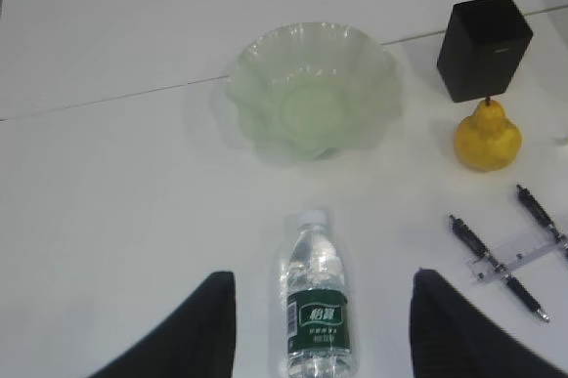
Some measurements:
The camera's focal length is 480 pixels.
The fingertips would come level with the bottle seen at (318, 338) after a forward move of 0.260 m.
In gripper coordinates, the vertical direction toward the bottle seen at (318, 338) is down.
